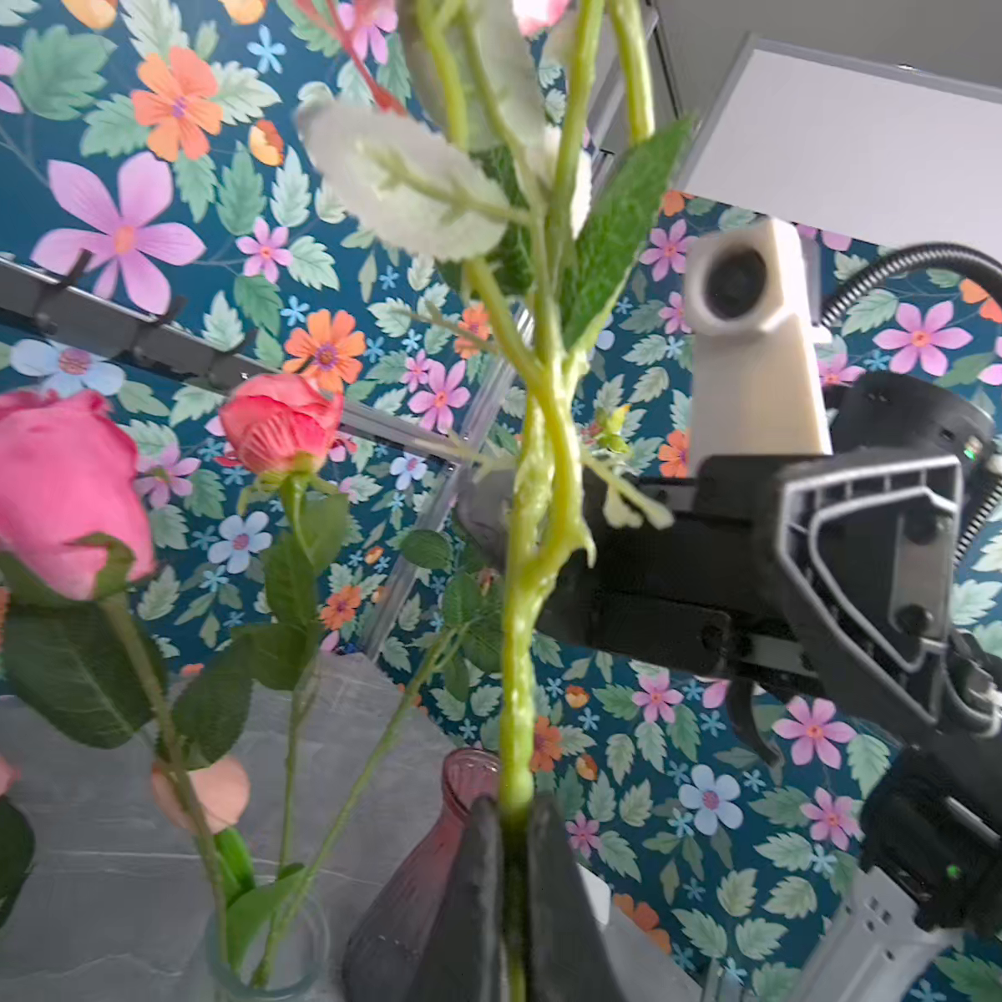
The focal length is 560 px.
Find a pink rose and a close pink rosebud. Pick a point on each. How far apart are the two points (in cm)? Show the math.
Pink rose: pixel (37, 474), depth ≈ 15.4 cm
Close pink rosebud: pixel (281, 419), depth ≈ 22.4 cm
Offset across the image ≈ 4.5 cm
Depth offset = 22.4 - 15.4 = 7.0 cm
Distance = √(offset across the image² + depth offset²) = √(4.5² + 7.0²) = 8.3 cm
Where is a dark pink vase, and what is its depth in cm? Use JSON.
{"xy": [387, 941], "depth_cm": 51.2}
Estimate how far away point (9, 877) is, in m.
0.410
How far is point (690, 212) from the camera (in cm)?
93.8
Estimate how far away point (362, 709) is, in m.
0.901
